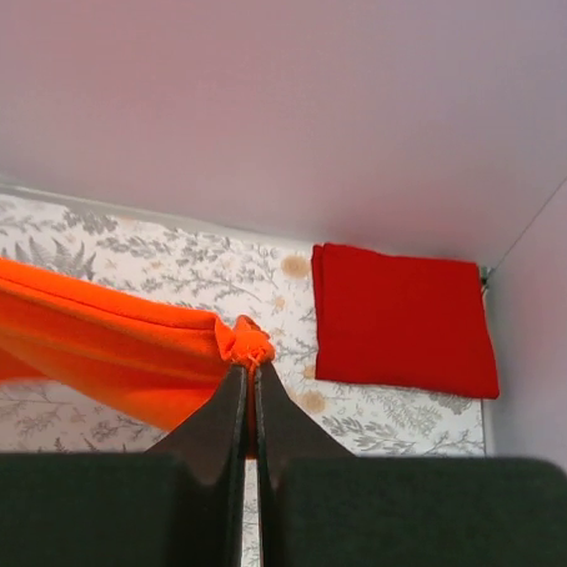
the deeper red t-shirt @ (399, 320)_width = 22 cm
